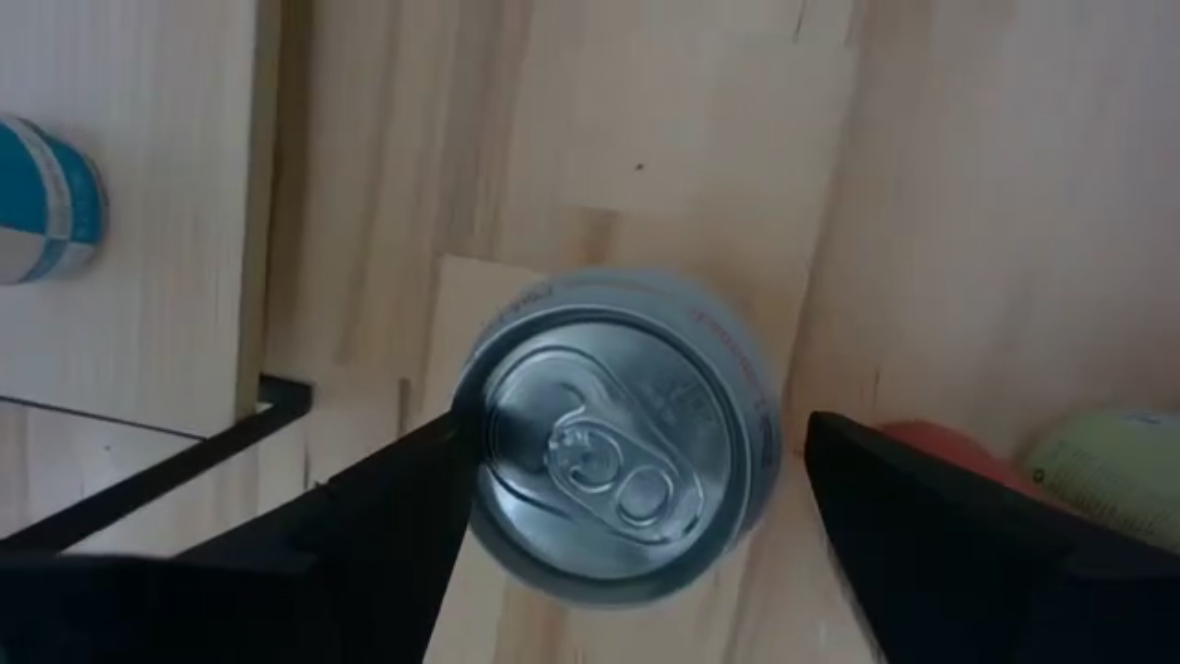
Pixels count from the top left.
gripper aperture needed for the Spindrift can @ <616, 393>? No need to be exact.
My estimate is 53 millimeters.

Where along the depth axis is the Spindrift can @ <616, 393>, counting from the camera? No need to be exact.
The Spindrift can @ <616, 393> sits about 103 millimeters away.

